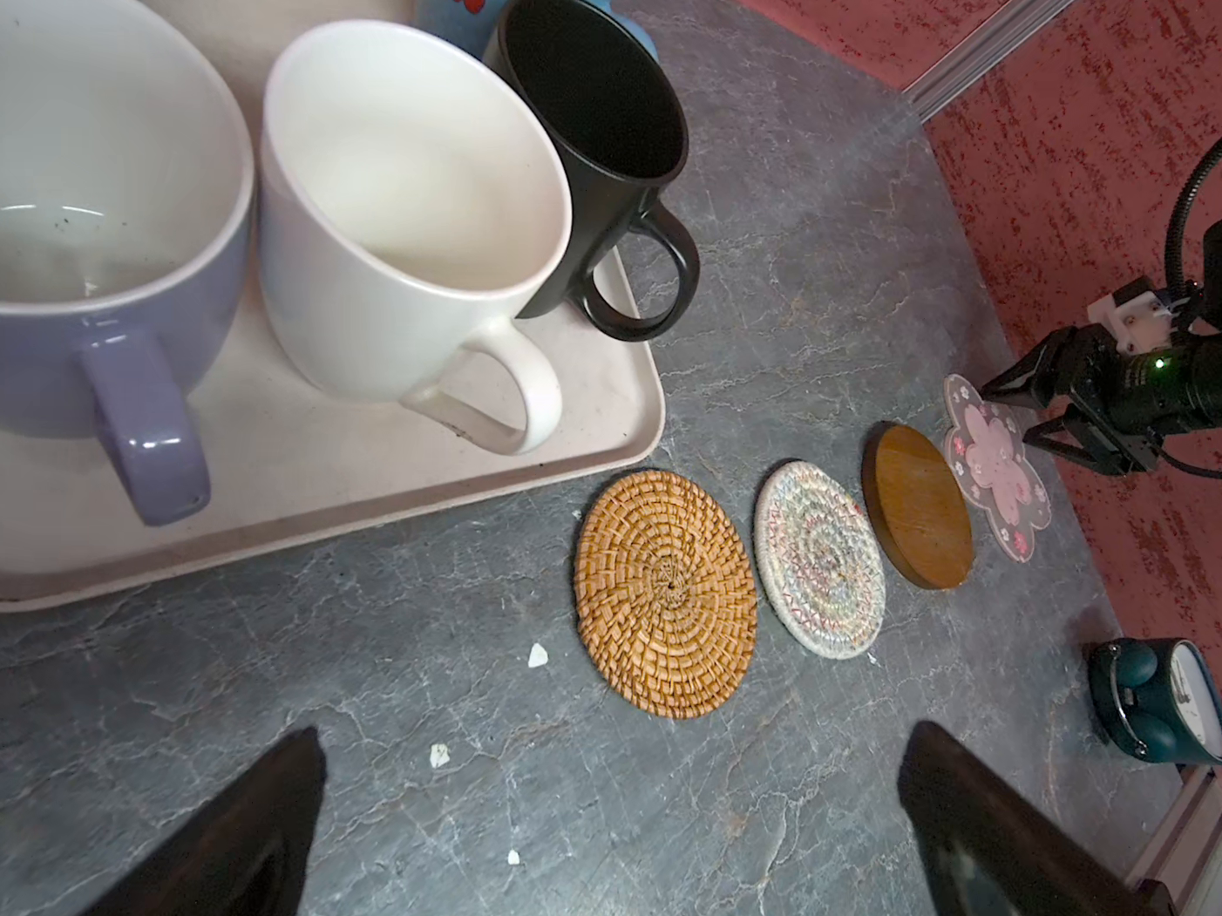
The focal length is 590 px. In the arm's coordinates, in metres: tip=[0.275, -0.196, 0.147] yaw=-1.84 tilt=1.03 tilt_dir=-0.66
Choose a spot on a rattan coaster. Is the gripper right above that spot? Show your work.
Rattan coaster: pixel (668, 592)
Spot straight below the gripper: (386, 743)
Error right in the image ≈ 0.117 m
Error up in the image ≈ 0.057 m
Image right, in the arm's axes = (cos(yaw), sin(yaw)) = (cos(-1.84), sin(-1.84)) = (-0.266, -0.964)
Image up, in the arm's axes = (-sin(yaw), cos(yaw)) = (0.964, -0.266)
Move = error right × image right + error up × image up = 0.117 × (-0.266, -0.964) + 0.057 × (0.964, -0.266) = (0.024, -0.128) m
New position = tip + move = (0.275, -0.196) + (0.024, -0.128) = (0.299, -0.324) m
Distance to move = √(0.024² + (-0.128)²) = 0.130 m
Lined up (within 0.02 m)? 0.130 ≥ 0.02, so no
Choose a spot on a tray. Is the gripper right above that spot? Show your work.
Tray: pixel (0, 523)
Spot straight below the gripper: (386, 743)
Error right in the image ≈ -0.114 m
Error up in the image ≈ 0.053 m
Image right, in the arm's axes = (cos(yaw), sin(yaw)) = (cos(-1.84), sin(-1.84)) = (-0.266, -0.964)
Image up, in the arm's axes = (-sin(yaw), cos(yaw)) = (0.964, -0.266)
Move = error right × image right + error up × image up = -0.114 × (-0.266, -0.964) + 0.053 × (0.964, -0.266) = (0.081, 0.096) m
New position = tip + move = (0.275, -0.196) + (0.081, 0.096) = (0.356, -0.100) m
Distance to move = √(0.081² + 0.096²) = 0.126 m
Lined up (within 0.02 m)? 0.126 ≥ 0.02, so no
